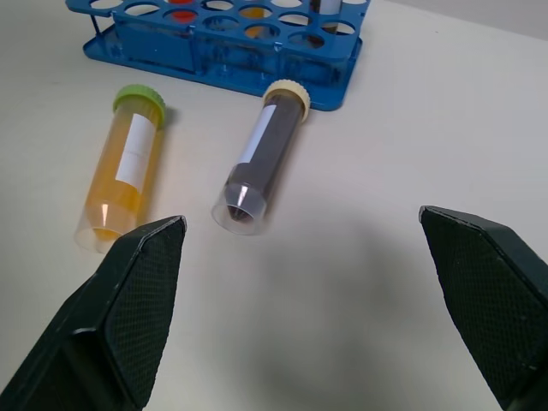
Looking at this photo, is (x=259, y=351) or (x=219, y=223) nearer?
(x=259, y=351)

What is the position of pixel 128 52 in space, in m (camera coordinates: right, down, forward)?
(-0.121, -0.128, 0.286)

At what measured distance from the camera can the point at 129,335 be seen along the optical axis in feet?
0.207

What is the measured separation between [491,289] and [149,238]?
0.074 m

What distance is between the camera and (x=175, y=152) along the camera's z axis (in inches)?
9.49

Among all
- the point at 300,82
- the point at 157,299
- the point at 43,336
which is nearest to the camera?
the point at 43,336

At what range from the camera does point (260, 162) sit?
0.204 metres

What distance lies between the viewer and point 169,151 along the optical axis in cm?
24.2

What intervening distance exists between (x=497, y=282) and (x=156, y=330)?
0.239 ft

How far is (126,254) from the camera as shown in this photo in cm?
6.9

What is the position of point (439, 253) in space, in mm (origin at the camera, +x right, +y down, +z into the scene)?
(46, 14, 90)

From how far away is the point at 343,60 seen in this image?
0.260 meters

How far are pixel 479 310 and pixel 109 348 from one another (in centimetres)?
7.5

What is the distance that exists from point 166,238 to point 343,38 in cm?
25.5

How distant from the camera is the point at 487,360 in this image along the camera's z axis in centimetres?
7.0

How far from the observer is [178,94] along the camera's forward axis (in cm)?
28.3

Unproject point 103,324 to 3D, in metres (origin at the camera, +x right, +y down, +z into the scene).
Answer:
(-0.028, 0.020, 0.056)

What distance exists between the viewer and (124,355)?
0.061 m

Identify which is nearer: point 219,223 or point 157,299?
point 157,299

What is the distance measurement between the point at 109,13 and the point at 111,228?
0.199 metres

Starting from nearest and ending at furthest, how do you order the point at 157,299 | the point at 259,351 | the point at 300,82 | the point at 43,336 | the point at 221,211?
the point at 43,336 → the point at 157,299 → the point at 259,351 → the point at 221,211 → the point at 300,82

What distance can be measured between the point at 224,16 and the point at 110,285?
288mm

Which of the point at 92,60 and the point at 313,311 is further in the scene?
the point at 92,60
